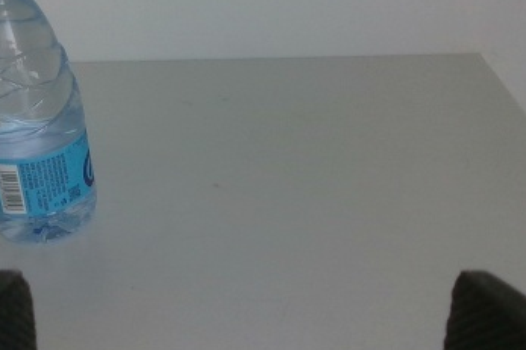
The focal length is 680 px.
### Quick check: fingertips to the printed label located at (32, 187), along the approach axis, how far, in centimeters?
25.0

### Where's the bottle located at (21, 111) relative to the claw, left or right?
left

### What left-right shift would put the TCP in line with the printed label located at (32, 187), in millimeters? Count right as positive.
-104

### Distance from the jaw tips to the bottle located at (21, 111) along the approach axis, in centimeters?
24.6

